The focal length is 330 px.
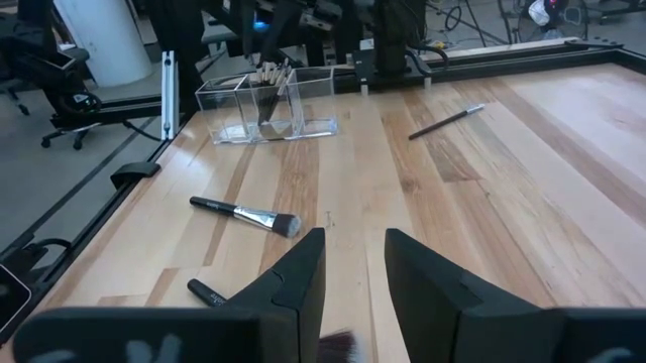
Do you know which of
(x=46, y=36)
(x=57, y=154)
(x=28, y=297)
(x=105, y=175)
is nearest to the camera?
(x=28, y=297)

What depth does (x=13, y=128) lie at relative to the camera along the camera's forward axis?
318.4cm

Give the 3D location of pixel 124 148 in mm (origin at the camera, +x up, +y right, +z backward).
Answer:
(269, -1550, -2532)

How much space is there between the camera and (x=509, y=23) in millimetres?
3565

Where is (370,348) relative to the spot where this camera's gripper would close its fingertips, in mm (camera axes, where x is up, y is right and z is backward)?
(-86, 19, -97)

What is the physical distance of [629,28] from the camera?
122.27 inches

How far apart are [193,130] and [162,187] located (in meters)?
0.159

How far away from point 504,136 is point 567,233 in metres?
0.166

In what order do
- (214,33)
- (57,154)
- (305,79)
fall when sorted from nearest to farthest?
(305,79), (214,33), (57,154)

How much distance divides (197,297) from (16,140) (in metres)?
3.777

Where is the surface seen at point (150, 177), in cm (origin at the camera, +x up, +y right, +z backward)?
(0.7, -22.1, -41.7)

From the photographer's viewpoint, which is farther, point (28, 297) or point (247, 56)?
point (247, 56)

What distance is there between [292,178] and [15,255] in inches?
9.84

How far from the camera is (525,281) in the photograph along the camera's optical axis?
0.231 metres

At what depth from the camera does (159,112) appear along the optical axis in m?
0.603

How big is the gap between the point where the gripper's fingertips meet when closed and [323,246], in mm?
21

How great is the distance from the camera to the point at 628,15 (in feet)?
11.338

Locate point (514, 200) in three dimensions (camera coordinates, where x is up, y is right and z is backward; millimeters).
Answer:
(-16, 176, -301)

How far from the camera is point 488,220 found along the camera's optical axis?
11.21 inches

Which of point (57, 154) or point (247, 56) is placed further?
point (57, 154)

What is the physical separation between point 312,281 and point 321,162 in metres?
0.328

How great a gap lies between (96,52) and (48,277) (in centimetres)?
393.9

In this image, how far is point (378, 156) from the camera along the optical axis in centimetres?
39.1

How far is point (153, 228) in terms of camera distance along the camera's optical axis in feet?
1.091

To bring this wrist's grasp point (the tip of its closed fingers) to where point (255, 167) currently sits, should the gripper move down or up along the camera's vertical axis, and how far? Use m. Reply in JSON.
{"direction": "up", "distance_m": 0.037}

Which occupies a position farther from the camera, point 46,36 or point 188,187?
point 46,36

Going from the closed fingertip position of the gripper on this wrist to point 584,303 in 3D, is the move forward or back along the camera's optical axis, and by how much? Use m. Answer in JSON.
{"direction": "forward", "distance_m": 0.104}
